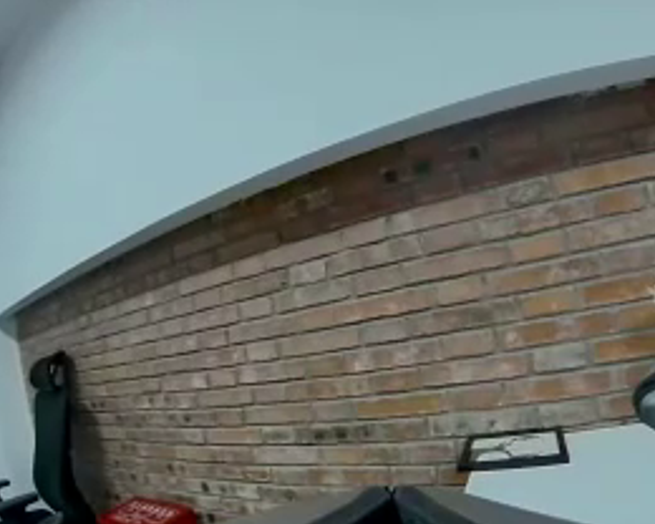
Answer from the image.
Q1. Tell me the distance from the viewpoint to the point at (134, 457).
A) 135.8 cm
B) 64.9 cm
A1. A) 135.8 cm

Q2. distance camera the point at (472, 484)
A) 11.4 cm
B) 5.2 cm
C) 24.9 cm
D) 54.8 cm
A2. D) 54.8 cm

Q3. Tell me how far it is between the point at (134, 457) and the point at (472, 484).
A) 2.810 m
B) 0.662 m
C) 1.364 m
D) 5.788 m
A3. C) 1.364 m

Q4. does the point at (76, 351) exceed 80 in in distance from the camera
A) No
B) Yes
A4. A) No

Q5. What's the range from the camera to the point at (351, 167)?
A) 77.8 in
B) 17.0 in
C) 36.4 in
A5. C) 36.4 in

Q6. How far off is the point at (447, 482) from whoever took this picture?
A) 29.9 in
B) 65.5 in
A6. A) 29.9 in

